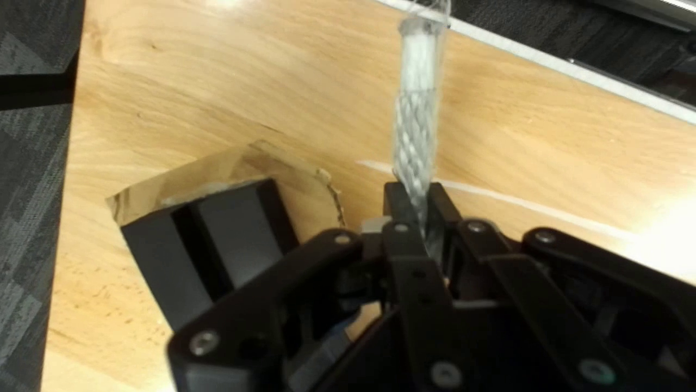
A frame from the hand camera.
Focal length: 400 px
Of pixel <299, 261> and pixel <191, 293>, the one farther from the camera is pixel <191, 293>.
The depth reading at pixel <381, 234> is 5.0 inches.
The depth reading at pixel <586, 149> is 7.4 inches.
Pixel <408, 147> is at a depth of 6.1 inches.
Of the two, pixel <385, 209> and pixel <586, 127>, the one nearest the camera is pixel <385, 209>.
